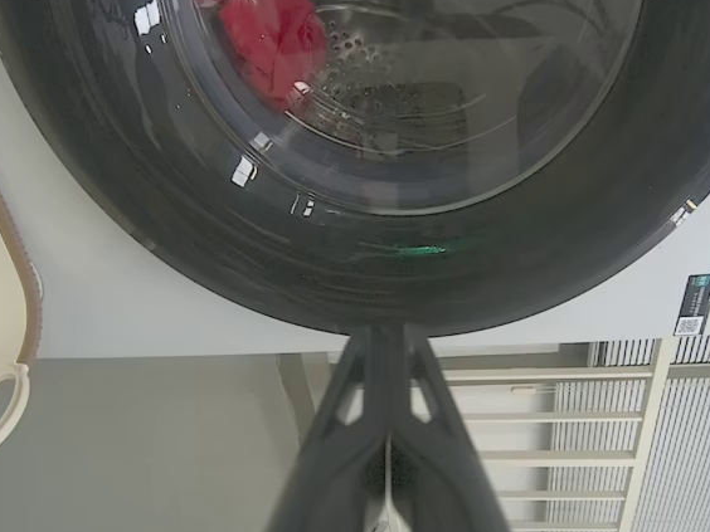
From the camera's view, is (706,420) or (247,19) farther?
(706,420)

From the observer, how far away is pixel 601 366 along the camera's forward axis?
1.587 meters

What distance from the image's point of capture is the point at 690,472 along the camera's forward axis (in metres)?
1.797

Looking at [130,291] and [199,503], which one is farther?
[199,503]

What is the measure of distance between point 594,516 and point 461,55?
72.44 inches

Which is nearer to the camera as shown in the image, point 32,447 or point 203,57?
point 203,57

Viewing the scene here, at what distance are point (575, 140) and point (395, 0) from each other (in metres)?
0.178

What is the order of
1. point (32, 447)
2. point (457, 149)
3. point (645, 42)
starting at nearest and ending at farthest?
1. point (645, 42)
2. point (457, 149)
3. point (32, 447)

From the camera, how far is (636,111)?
380 millimetres

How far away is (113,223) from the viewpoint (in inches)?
19.93

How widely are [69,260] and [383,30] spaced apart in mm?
322

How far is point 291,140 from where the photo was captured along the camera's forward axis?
1.586 ft

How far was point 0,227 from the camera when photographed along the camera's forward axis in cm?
50.1

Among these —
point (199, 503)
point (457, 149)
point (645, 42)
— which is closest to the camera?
point (645, 42)

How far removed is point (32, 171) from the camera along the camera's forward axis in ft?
1.597

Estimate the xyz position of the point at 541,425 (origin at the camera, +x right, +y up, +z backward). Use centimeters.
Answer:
(53.5, -45.9, -171.9)

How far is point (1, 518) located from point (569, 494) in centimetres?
161.0

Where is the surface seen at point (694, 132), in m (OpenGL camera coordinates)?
(0.208, 0.082, -0.367)

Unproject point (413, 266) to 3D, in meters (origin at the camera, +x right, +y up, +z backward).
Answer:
(0.044, -0.001, -0.454)

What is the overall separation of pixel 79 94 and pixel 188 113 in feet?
0.225

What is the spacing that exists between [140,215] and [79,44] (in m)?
0.119

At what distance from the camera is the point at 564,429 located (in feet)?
5.584

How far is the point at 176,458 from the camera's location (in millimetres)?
1069
